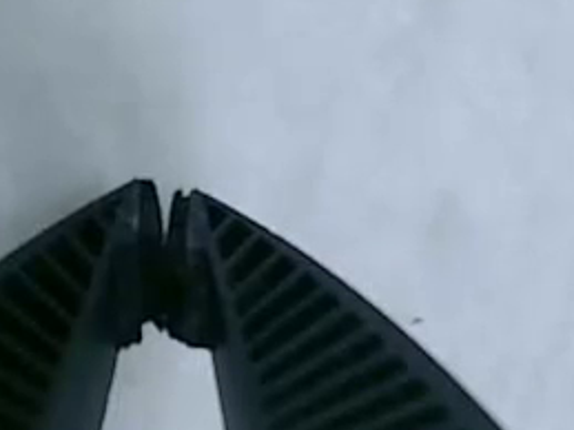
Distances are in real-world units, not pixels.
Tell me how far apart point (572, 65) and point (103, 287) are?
0.080 meters

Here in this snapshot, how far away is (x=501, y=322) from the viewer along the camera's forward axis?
155mm

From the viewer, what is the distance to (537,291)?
15.6 centimetres

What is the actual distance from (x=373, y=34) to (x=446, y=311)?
43mm

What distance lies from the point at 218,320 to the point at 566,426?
0.074m

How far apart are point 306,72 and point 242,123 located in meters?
0.012

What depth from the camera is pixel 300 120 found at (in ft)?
0.462

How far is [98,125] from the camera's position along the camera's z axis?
0.440 ft

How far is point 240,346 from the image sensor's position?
0.339 feet

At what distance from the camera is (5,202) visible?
0.133m

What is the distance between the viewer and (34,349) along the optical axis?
10.3 cm

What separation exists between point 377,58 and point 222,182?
2.8 cm

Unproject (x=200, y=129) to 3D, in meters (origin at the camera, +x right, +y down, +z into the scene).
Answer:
(-0.012, -0.012, 0.137)

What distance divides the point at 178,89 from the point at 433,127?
0.038 meters

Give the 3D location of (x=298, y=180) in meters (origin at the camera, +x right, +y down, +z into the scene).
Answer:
(0.002, -0.005, 0.143)

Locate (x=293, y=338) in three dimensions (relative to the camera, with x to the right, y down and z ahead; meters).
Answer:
(0.001, 0.013, 0.104)

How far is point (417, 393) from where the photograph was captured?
0.320 feet

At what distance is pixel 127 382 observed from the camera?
0.146 m
